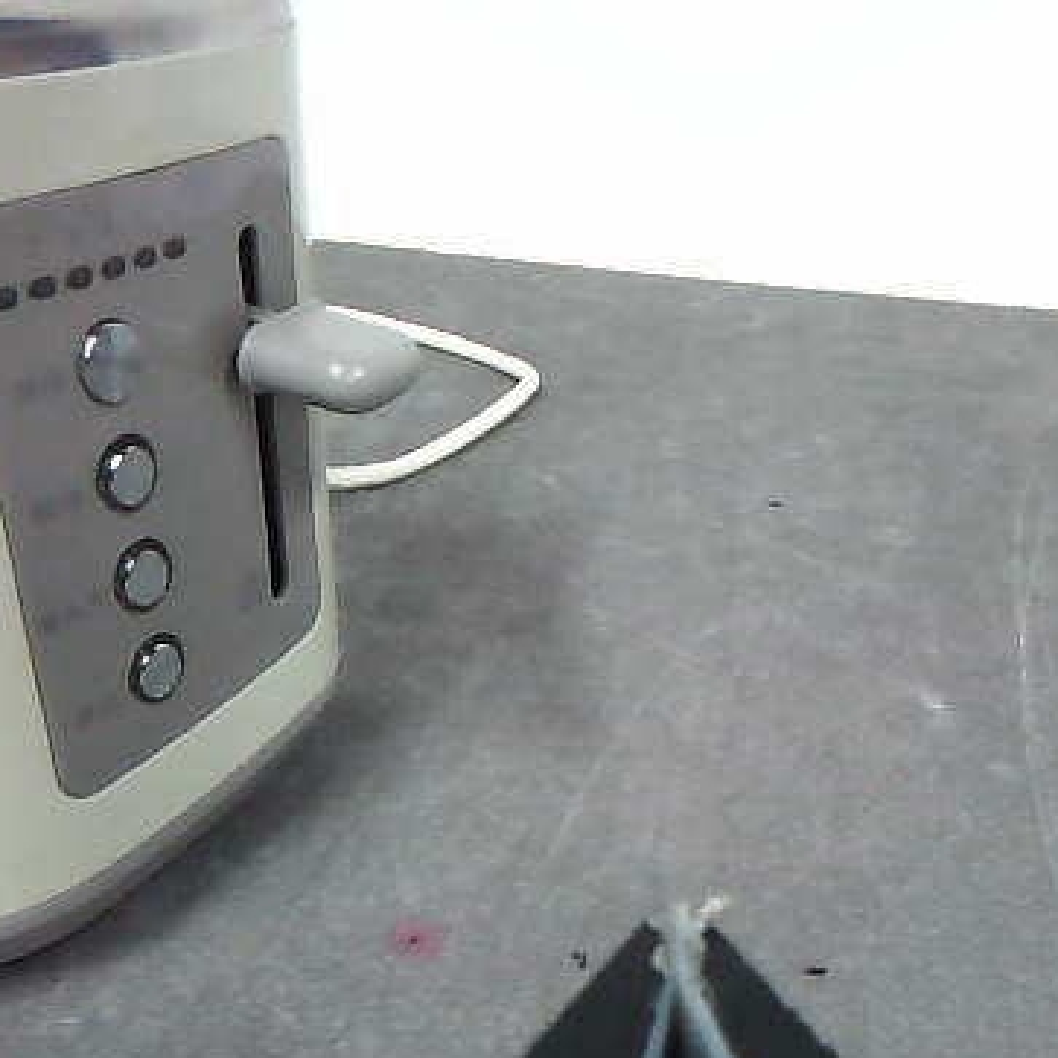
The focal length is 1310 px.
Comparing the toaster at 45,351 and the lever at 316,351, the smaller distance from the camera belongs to the toaster.
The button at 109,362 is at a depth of 22.7 centimetres.
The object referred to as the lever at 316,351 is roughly 3.2 centimetres long.
